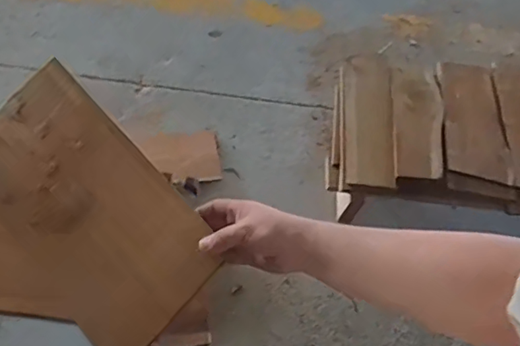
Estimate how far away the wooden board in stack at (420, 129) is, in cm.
145.4
